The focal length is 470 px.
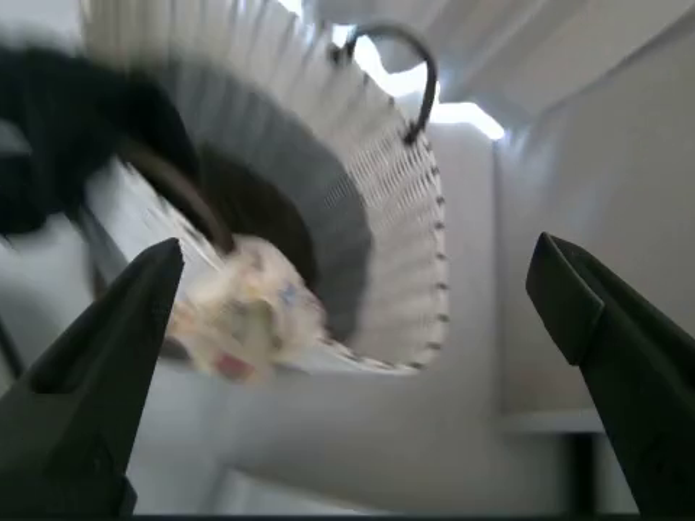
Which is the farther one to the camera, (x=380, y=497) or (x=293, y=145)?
(x=380, y=497)

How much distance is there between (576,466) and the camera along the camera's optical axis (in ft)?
3.504

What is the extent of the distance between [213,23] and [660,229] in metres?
0.878

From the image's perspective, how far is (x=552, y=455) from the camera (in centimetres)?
108.6

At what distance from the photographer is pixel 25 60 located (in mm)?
284

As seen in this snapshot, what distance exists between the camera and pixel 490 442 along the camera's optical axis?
3.359 ft

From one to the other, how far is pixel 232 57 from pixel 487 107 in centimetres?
90.2

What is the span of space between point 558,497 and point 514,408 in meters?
0.236

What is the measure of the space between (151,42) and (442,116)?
86.9 centimetres

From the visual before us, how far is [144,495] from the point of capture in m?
0.683

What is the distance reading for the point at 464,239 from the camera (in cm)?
117.8

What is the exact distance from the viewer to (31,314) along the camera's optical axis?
2.272 ft

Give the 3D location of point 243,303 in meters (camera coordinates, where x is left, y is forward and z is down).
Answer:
(0.076, 0.338, 0.031)

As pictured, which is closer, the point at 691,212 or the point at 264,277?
the point at 264,277

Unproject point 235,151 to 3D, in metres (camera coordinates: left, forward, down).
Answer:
(0.184, 0.751, -0.177)

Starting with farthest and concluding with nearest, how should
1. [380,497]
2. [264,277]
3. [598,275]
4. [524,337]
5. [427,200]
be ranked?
[524,337], [380,497], [427,200], [264,277], [598,275]

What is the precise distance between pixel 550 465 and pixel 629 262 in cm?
48.7

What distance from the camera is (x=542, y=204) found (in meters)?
1.173

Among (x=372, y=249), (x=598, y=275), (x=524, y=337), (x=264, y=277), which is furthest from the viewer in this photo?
(x=524, y=337)

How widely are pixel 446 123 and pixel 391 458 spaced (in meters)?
0.859

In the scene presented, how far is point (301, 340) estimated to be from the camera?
393mm

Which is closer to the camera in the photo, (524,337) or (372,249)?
(372,249)

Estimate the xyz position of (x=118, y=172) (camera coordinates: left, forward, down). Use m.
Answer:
(0.184, 0.364, -0.070)
